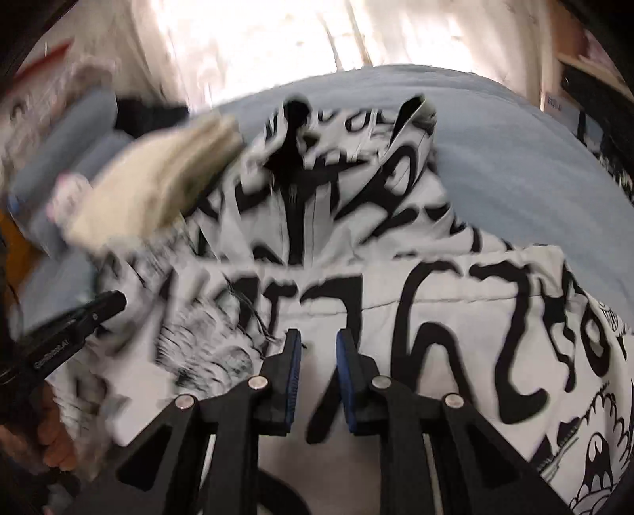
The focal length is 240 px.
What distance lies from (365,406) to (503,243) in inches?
6.70

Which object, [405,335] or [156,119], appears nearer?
[405,335]

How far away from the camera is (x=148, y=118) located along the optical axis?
0.733 meters

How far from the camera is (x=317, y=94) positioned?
50.1 centimetres

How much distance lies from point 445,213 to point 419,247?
4.1 centimetres

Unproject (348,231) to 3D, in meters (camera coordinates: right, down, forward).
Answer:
(0.024, -0.032, 0.188)

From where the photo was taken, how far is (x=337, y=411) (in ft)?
0.368

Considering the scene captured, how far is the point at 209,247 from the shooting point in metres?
0.218

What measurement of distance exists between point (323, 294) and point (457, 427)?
0.124 meters

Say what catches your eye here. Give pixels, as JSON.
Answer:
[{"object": "blue bed", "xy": [515, 159]}]

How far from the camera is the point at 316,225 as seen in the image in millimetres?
189

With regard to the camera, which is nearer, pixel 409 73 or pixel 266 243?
pixel 266 243

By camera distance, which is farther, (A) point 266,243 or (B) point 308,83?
(B) point 308,83

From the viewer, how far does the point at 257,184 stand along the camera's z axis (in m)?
0.189

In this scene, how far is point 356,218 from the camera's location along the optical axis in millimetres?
189

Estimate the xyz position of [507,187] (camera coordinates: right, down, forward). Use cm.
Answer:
(20.9, -9.2, 19.6)

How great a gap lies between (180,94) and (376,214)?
1.302 metres

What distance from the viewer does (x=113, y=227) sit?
8.83 inches
